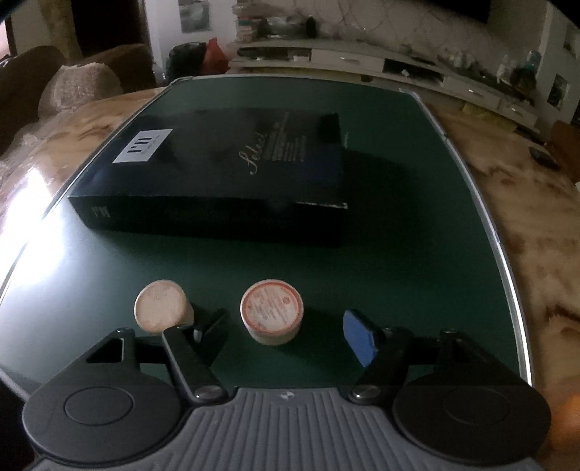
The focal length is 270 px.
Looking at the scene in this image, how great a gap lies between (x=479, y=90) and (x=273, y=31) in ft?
4.608

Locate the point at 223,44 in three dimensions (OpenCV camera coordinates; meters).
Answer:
(-0.441, -1.422, 1.446)

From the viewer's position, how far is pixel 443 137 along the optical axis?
355 mm

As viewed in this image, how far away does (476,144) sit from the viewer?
0.390 m

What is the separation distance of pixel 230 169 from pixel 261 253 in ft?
0.245

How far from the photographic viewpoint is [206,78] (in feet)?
1.678

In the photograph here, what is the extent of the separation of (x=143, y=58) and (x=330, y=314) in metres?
1.588

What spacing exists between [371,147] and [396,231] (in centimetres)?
14.5

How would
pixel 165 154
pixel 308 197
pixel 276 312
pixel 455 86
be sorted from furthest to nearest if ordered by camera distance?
pixel 455 86 > pixel 165 154 > pixel 308 197 > pixel 276 312

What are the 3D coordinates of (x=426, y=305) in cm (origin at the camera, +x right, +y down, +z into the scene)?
(11.1, 4.4, 19.2)

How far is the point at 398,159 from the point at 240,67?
1.633m

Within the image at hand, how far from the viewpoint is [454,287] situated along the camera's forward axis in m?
0.201

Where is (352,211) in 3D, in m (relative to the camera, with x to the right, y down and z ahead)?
(0.062, -0.036, 0.251)

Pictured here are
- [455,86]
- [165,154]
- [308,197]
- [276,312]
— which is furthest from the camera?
[455,86]

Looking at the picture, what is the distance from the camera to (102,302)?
188mm

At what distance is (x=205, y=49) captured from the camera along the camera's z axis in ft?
4.631

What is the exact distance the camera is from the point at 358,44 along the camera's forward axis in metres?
1.389

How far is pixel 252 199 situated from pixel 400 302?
0.136 m

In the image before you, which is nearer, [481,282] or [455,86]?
[481,282]

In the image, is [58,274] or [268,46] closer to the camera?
[58,274]

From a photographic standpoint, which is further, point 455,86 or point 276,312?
point 455,86

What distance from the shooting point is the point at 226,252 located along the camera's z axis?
0.724 feet

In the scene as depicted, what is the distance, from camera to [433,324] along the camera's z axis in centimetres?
18.2
